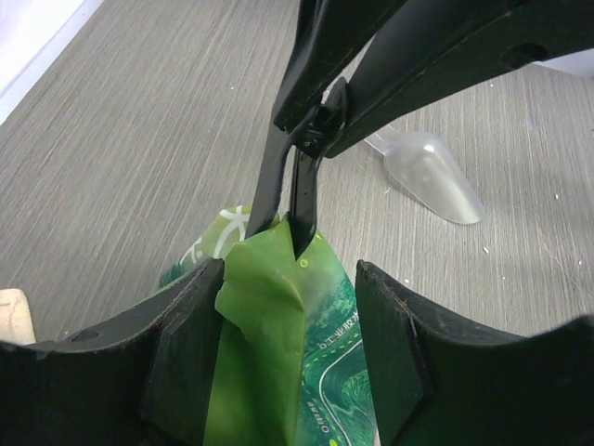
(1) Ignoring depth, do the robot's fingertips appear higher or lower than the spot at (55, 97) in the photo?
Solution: Lower
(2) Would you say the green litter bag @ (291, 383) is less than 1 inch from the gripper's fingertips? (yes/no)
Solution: No
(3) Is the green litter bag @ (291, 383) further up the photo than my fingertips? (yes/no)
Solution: No
